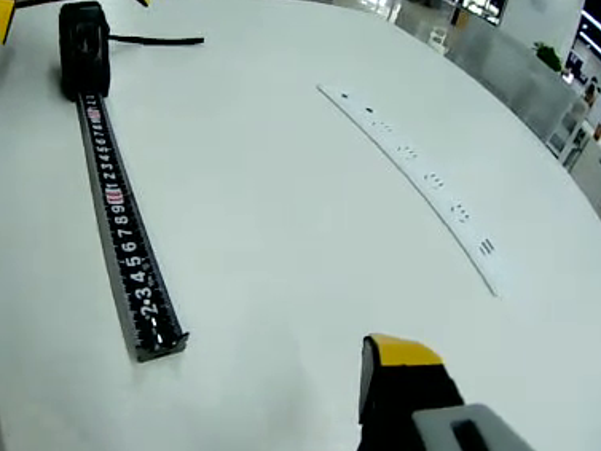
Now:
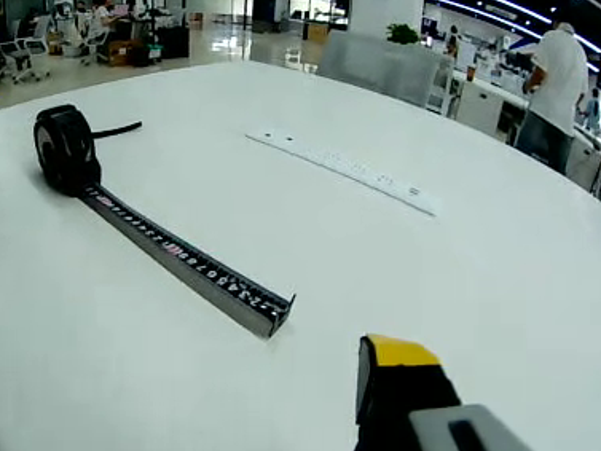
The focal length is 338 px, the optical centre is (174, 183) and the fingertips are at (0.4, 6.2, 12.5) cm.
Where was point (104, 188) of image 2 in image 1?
[104, 100]
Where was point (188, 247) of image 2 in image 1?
[131, 200]
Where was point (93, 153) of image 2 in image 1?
[105, 58]
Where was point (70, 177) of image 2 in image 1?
[76, 80]
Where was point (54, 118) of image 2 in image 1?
[69, 13]
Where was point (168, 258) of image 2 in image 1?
[101, 207]
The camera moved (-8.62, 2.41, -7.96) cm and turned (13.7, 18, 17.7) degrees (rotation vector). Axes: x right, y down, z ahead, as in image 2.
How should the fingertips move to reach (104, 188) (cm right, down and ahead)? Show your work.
Match in image 1: (104, 100)
Lens distortion: small
Corrected for the turn = (104, 100) rotated by (-13.7, -18, -17.7) degrees = (-27, 222)
Disparity in x = -27 - 104 = -131 px
Pixels from centre = -27 - 174 = -201 px
Depth = (focal length * move right - pixels from centre * move ahead) / disparity = (338 * (-8.62) - (-201) * (-7.96)) / (-131) = (-2913.56 - 1599.96) / (-131) = -4513.52 / (-131) = 34.5 cm
Right of the camera ≈ -7.3 cm
Down from the camera ≈ 0.6 cm
Offset = (right, down, depth) - fingertips = (-7.3, 0.6, 34.5) - (0.4, 6.2, 12.5) = (-7.7, -5.6, 22.0) cm
If I closed now, would that point be between the fingertips? no
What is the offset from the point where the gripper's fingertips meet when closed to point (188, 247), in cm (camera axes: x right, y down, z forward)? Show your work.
Match in image 1: (131, 200)
Lens distortion: small
Corrected for the turn = (131, 200) rotated by (-13.7, -18, -17.7) degrees = (33, 321)
Disparity in x = 33 - 188 = -155 px
Pixels from centre = 33 - 174 = -141 px
Depth = (focal length * move right - pixels from centre * move ahead) / disparity = (338 * (-8.62) - (-141) * (-7.96)) / (-155) = (-2913.56 - 1122.36) / (-155) = -4035.92 / (-155) = 26.0 cm
Right of the camera = (x - centre x) * depth / focal length = (188 - 174) * 26.0 / 338 = 1.1 cm
Down from the camera = (y - centre y) * depth / focal length = (247 - 183) * 26.0 / 338 = 4.9 cm
Offset = (right, down, depth) - fingertips = (1.1, 4.9, 26.0) - (0.4, 6.2, 12.5) = (0.7, -1.3, 13.5) cm
If I closed now, would that point be between the fingertips? no
